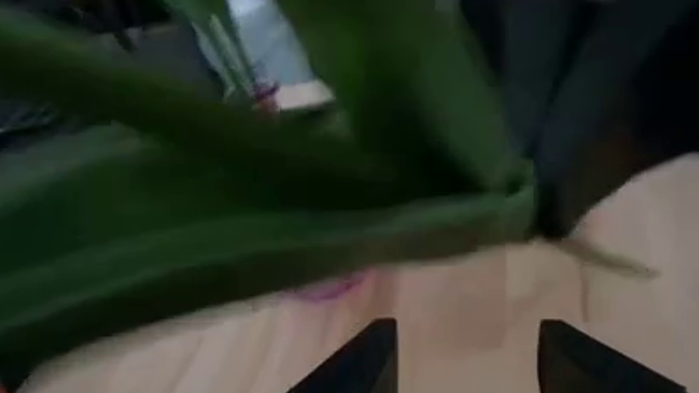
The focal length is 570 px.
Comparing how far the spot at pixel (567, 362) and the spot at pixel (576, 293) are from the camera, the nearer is the spot at pixel (567, 362).
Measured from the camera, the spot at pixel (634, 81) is 0.101m away.
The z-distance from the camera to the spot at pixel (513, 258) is 0.376m.
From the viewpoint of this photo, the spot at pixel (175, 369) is 0.390m away.
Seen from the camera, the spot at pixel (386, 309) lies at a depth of 0.374m.
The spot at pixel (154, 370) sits 0.395m from the camera.
